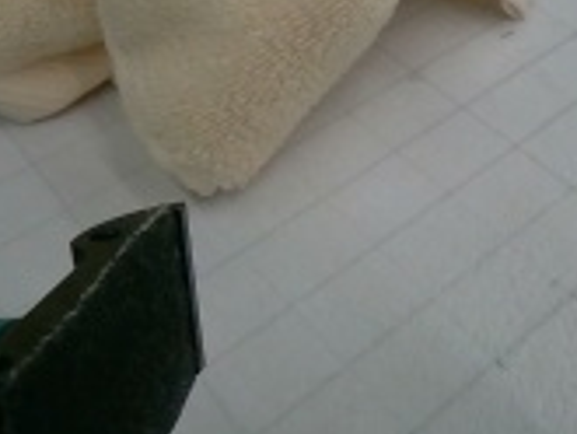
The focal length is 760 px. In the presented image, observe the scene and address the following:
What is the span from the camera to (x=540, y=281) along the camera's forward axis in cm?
16.3

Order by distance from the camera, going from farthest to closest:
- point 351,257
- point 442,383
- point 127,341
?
point 351,257
point 442,383
point 127,341

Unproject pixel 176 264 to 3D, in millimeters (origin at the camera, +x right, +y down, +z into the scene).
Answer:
(-14, 6, 100)

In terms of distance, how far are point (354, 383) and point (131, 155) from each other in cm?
8.7

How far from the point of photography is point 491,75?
8.15 inches

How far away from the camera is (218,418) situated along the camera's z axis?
15.5cm

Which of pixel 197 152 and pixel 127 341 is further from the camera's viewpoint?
pixel 197 152

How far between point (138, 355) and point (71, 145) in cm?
13.0

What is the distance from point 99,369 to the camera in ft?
0.264

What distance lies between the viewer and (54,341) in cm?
7.3

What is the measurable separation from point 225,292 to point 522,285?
66 millimetres

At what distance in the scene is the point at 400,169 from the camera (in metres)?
0.190

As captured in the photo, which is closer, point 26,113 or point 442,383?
point 442,383

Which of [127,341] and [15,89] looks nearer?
[127,341]

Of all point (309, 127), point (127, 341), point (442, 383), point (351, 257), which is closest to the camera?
point (127, 341)

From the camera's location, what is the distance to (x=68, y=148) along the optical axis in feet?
0.680

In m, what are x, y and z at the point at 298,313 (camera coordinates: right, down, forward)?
(0.003, 0.021, 0.167)

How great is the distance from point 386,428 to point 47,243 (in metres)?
0.091

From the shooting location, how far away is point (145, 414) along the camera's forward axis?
8.9 cm

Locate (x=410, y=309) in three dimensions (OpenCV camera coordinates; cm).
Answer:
(2.7, 2.0, 16.3)

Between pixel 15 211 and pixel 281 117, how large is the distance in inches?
2.66

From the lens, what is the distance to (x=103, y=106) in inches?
8.49

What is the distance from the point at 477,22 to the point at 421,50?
0.022 m
